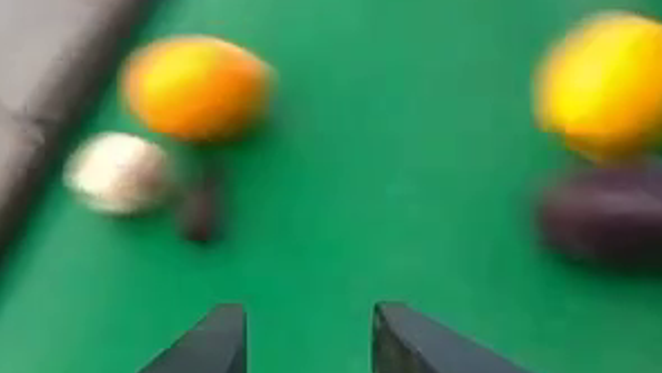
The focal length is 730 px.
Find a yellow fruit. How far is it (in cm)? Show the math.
Position in the image: (618, 77)
Edges: (575, 150), (660, 23)
Size in pixels = √((660 − 575)² + (150 − 23)²) = 153 px
Actual size ≈ 6.2 cm
Distance from the camera = focal length × actual size / size in pixels = 730 × 6.2 / 153 = 29.6 cm
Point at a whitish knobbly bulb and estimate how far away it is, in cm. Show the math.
Position in the image: (120, 169)
Edges: (120, 133), (120, 214)
Size in pixels = 214 − 133 = 81 px
Actual size ≈ 4.4 cm
Distance from the camera = focal length × actual size / size in pixels = 730 × 4.4 / 81 = 39.7 cm
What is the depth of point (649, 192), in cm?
26.0
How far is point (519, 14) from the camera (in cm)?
39.8
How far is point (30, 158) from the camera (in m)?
0.467
